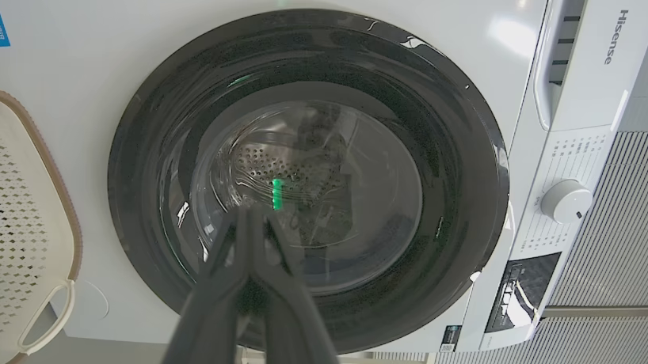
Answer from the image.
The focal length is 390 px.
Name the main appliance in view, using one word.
Washer
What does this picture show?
A gripper is in front of the round, dark-rimmed door of a white washing machine, with part of a cream basket at the edge of the view.
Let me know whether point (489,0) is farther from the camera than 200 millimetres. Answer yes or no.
Yes
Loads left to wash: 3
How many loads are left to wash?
There are 3 loads left to wash.
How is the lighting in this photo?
Bright, with reflections on the glass
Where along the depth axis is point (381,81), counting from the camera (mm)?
399 millimetres
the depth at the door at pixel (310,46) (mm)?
365 millimetres
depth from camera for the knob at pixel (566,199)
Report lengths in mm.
500 millimetres
